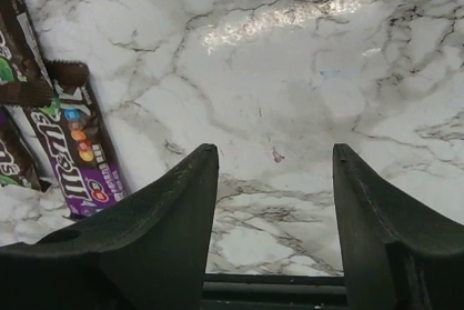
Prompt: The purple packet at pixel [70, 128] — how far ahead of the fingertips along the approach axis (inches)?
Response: 3.0 inches

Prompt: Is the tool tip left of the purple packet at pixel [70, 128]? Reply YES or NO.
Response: NO

